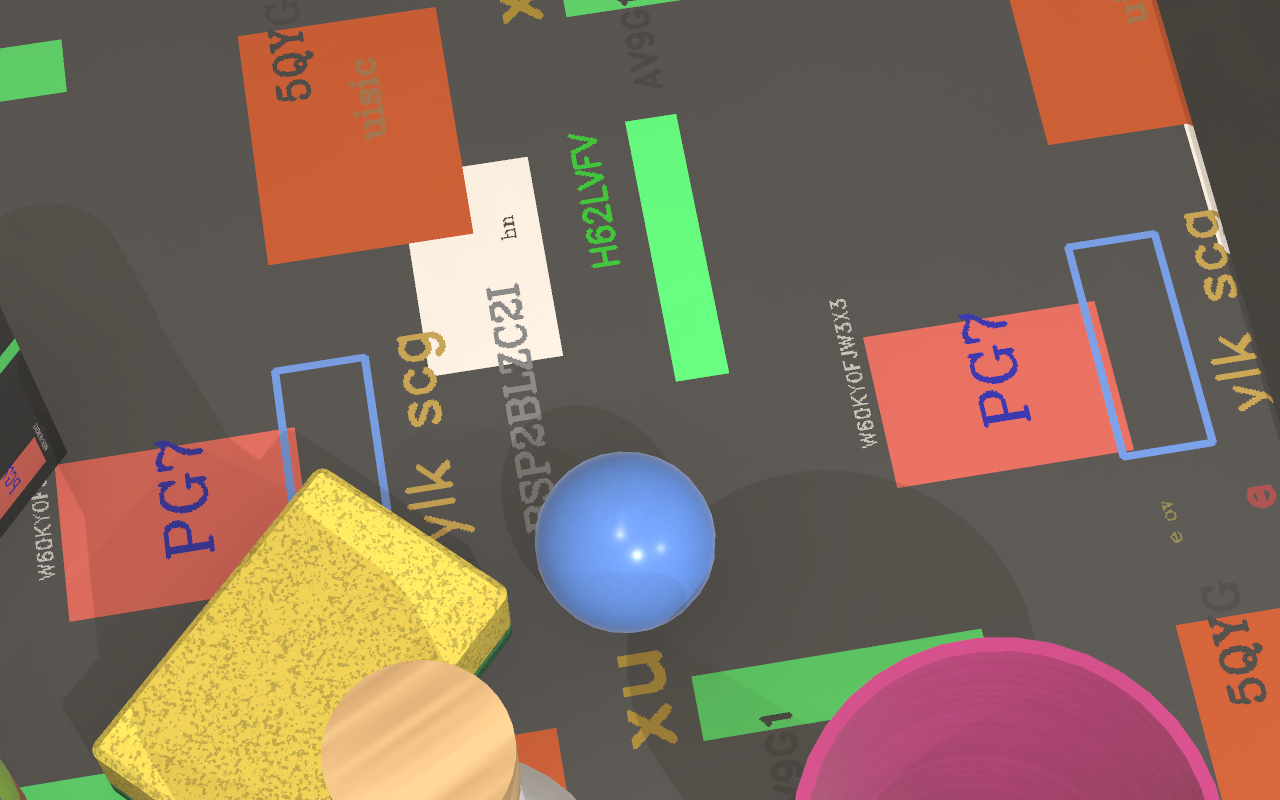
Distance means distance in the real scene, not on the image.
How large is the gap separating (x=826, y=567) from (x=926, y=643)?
0.031 meters

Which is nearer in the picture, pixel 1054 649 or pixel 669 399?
pixel 1054 649

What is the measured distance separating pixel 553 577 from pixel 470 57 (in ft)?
0.534

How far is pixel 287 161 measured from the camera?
0.752 meters

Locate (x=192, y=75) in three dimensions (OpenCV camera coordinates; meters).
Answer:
(-0.118, -0.086, 0.763)

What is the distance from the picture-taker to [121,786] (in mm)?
667

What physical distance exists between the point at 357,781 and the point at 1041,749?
0.223 meters

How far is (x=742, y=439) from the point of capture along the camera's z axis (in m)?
0.718

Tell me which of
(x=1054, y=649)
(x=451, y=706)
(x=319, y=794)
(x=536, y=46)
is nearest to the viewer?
(x=451, y=706)

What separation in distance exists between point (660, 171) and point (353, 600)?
151 millimetres

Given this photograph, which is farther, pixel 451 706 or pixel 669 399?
pixel 669 399

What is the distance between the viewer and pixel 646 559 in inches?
26.11

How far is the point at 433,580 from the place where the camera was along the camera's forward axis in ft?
2.204

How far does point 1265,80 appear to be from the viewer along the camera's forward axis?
1556 mm

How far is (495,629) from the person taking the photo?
67.9 cm

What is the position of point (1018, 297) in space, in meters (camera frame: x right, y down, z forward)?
(0.096, -0.026, 0.734)

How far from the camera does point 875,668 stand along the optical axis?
69.3 centimetres

